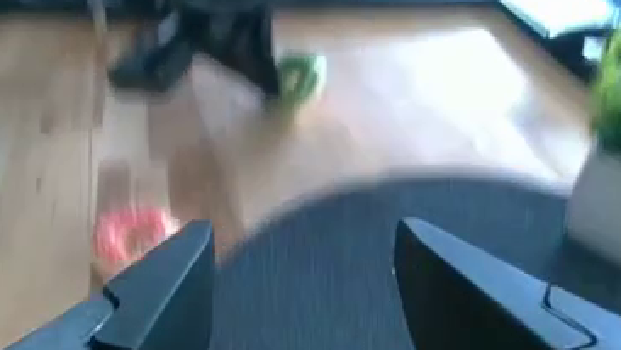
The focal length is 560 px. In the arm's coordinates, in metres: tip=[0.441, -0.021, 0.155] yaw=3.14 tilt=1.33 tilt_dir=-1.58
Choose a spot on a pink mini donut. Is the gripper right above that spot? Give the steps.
Pink mini donut: pixel (134, 228)
Spot straight below the gripper: below the picture
Gap right in the picture ≈ -0.075 m
Gap up in the picture ≈ 0.140 m
Picture right, in the arm's axes = (cos(yaw), sin(yaw)) = (cos(3.14), sin(3.14)) = (-1.000, 0.002)
Picture up, in the arm's axes = (-sin(yaw), cos(yaw)) = (-0.002, -1.000)
Move = gap right * picture right + gap up * picture up = -0.075 * (-1.000, 0.002) + 0.140 * (-0.002, -1.000) = (0.075, -0.140) m
Goal = tip + move = (0.441, -0.021) + (0.075, -0.140) = (0.516, -0.161) m
Length of the move = sqrt(0.075^2 + (-0.140)^2) = 0.159 m
Lined up (within 0.02 m)? 0.159 >= 0.02, so no
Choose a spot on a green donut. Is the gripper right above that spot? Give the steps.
Green donut: pixel (304, 67)
Spot straight below the gripper: below the picture
Gap right in the picture ≈ 0.027 m
Gap up in the picture ≈ 0.312 m
Picture right, in the arm's axes = (cos(yaw), sin(yaw)) = (cos(3.14), sin(3.14)) = (-1.000, 0.002)
Picture up, in the arm's axes = (-sin(yaw), cos(yaw)) = (-0.002, -1.000)
Move = gap right * picture right + gap up * picture up = 0.027 * (-1.000, 0.002) + 0.312 * (-0.002, -1.000) = (-0.028, -0.312) m
Goal = tip + move = (0.441, -0.021) + (-0.028, -0.312) = (0.413, -0.333) m
Length of the move = sqrt((-0.028)^2 + (-0.312)^2) = 0.313 m
Lined up (within 0.02 m)? 0.313 >= 0.02, so no
